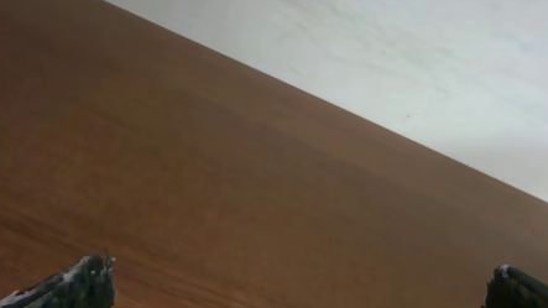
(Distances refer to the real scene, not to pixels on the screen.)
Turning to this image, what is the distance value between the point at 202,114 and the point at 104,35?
19.1 cm

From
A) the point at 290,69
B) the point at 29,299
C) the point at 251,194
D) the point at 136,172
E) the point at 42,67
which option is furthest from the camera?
the point at 290,69

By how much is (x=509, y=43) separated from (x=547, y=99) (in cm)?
10.7

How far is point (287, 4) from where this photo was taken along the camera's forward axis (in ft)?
1.884

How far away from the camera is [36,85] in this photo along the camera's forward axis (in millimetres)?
412

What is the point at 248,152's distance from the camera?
1.470 feet

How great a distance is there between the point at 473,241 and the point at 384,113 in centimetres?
24.2

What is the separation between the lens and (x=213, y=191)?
0.380 m

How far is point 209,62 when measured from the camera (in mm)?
593

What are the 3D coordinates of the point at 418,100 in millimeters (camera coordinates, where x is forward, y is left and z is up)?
(600, -223, 82)

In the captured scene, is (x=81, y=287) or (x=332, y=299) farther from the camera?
(x=332, y=299)

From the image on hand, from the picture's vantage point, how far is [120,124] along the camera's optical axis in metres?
0.411

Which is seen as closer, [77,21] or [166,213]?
[166,213]

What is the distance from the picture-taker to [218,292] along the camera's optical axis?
0.296m

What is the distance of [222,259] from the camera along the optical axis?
1.051 feet

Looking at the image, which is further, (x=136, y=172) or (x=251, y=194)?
(x=251, y=194)

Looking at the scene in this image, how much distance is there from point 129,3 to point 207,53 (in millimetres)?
143

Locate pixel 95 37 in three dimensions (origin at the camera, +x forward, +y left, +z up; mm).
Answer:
(529, 227, 149)

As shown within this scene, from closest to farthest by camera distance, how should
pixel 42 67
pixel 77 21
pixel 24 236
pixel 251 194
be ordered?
pixel 24 236, pixel 251 194, pixel 42 67, pixel 77 21

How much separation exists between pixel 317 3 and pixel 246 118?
20.4 centimetres

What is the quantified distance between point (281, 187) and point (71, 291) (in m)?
0.340

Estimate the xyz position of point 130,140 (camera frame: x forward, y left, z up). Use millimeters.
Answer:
(396, 136, 13)

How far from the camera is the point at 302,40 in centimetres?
59.4
